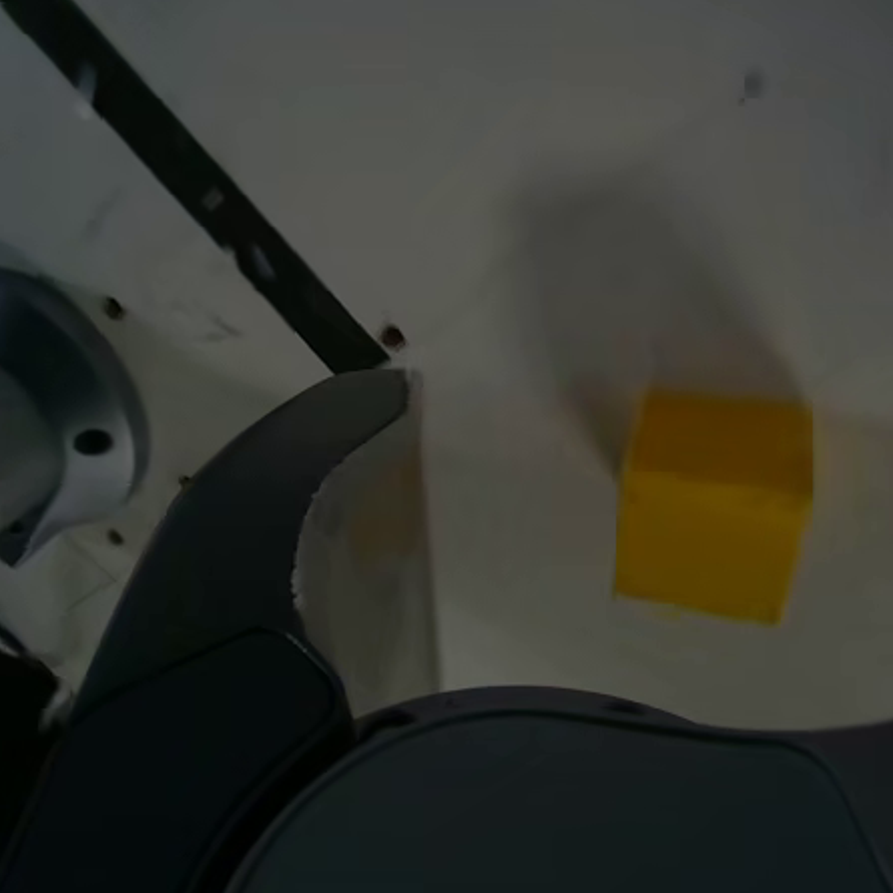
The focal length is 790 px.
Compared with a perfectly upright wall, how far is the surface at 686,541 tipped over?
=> 89°.
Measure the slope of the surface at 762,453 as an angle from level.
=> 89°.
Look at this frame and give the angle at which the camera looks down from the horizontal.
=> 53°.
